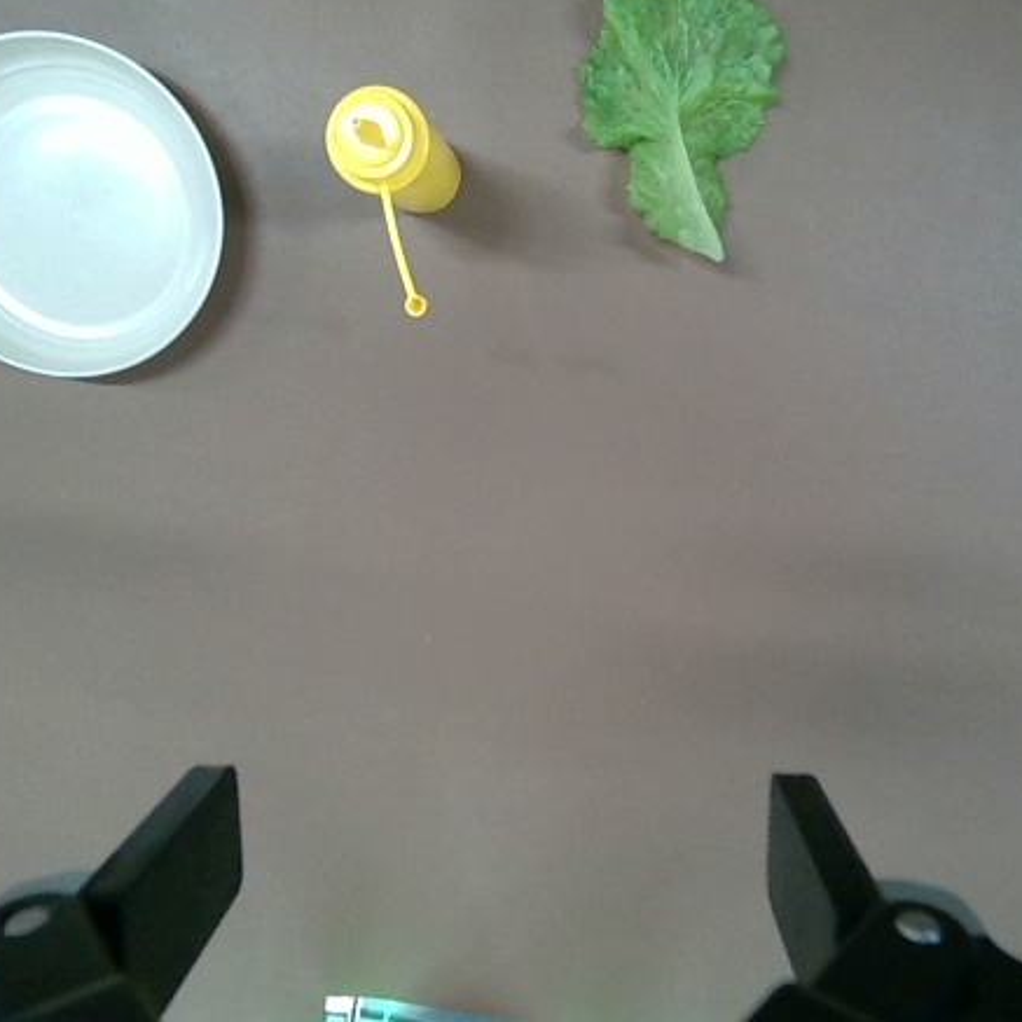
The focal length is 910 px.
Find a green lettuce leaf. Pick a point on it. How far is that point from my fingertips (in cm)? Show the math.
Where the fingertips would meet: pixel (512, 794), depth ≈ 16.4 cm
Green lettuce leaf: pixel (684, 61), depth ≈ 52.6 cm
Forward = object depth - fingertip depth = 52.6 - 16.4 = 36.2 cm
Right of the fingertips ≈ 7.6 cm
Down from the fingertips ≈ -29.5 cm
Total distance = sqrt(forward^2 + right^2 + down^2) = sqrt(36.2^2 + 7.6^2 + (-29.5)^2) = 47.3 cm
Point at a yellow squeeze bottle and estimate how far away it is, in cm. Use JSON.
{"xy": [387, 150], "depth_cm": 40.6}
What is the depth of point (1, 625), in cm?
61.4
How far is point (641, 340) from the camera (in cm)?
57.3
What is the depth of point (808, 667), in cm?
61.5
